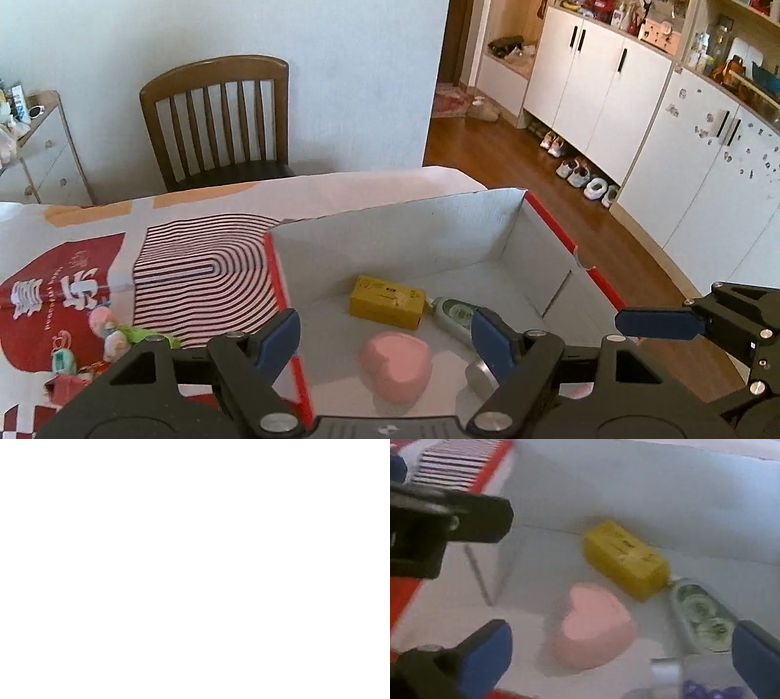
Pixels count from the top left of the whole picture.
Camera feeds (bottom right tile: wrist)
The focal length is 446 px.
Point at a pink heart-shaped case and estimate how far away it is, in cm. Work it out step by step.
Position in the image: (595, 633)
Edges: (577, 669), (613, 593)
Apparent size = √((613 − 577)² + (669 − 593)²) = 84 px
Actual size ≈ 6.6 cm
Depth = focal length × actual size / apparent size = 446 × 6.6 / 84 = 35.0 cm
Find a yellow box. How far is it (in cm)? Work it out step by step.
Position in the image: (626, 559)
Edges: (588, 530), (663, 589)
Apparent size = √((663 − 588)² + (589 − 530)²) = 95 px
Actual size ≈ 8.1 cm
Depth = focal length × actual size / apparent size = 446 × 8.1 / 95 = 38.0 cm
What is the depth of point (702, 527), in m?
0.386
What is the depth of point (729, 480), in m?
0.350
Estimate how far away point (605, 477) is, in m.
0.374
